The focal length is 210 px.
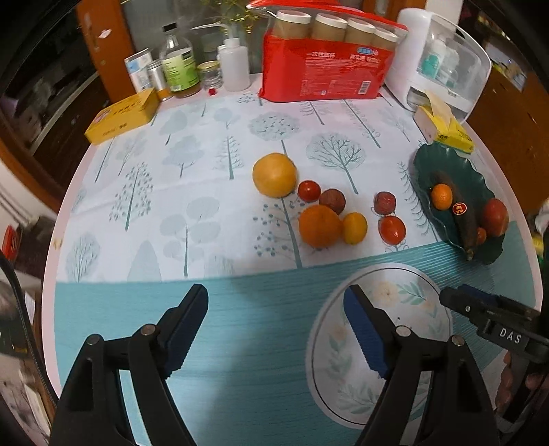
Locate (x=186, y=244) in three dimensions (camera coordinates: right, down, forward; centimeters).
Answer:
(-10.4, 1.3, 23.8)

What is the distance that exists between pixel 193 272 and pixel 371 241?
21.4 cm

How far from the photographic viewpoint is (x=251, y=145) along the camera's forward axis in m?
0.306

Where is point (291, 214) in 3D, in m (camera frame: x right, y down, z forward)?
(0.022, -0.022, 0.254)

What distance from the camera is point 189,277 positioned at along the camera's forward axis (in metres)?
0.221

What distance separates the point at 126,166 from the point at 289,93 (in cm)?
33.1

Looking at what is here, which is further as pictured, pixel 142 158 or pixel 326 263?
pixel 142 158

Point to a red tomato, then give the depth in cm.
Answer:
(392, 229), 21.9 cm

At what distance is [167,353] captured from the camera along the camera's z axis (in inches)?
2.49

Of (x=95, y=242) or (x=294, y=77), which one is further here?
(x=294, y=77)

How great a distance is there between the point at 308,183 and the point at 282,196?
3.8 cm

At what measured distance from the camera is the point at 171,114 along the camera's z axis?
1.192ft

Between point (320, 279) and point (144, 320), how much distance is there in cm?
20.8

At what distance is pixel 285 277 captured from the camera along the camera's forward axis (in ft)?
0.727

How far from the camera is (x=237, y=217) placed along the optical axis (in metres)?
0.252

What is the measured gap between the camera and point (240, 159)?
293 millimetres

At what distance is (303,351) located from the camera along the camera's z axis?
0.617ft

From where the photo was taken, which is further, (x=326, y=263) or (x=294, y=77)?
(x=294, y=77)
